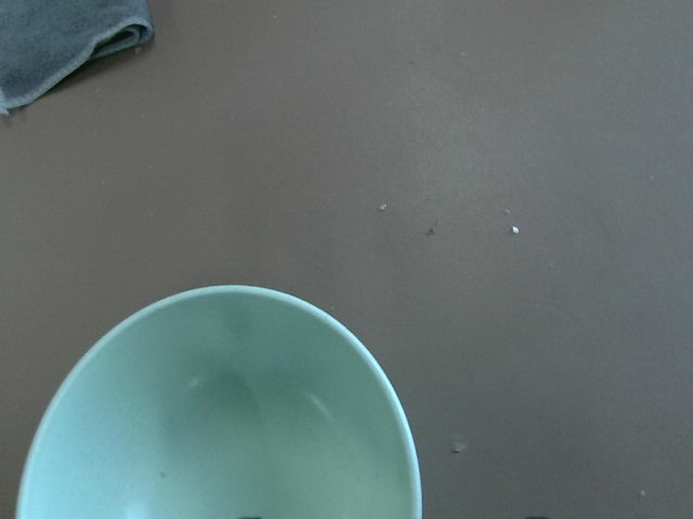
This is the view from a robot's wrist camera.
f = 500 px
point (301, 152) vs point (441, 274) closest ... point (441, 274)
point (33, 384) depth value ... 241 mm
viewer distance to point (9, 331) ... 253 mm
